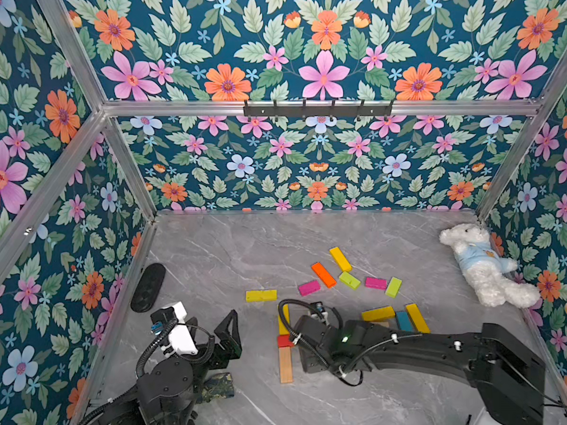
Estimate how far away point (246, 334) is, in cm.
93.3
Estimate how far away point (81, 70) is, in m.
0.860
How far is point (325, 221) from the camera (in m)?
1.220
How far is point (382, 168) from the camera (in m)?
1.135
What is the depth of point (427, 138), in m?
1.046
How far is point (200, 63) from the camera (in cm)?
87.2
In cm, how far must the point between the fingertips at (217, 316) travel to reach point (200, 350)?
10.7
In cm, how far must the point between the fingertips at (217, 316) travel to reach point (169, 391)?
22.4
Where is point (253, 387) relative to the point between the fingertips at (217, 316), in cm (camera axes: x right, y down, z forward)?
4.8, 21.3, 17.6
